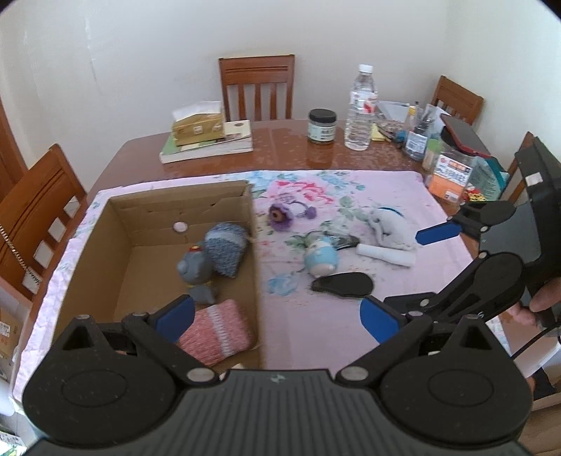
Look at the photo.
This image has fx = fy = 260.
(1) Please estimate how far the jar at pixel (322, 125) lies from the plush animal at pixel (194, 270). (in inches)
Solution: I'd say 19.0 inches.
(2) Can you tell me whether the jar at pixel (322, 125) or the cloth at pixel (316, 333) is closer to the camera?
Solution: It looks like the cloth is nearer.
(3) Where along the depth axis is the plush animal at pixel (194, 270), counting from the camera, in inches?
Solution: Depth: 11.6 inches.
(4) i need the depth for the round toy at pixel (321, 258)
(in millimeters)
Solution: Maybe 335 millimeters.
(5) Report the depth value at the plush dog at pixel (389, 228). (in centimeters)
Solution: Depth: 37.2 centimeters.
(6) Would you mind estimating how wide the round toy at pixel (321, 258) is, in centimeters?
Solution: Maybe 4.6 centimeters.
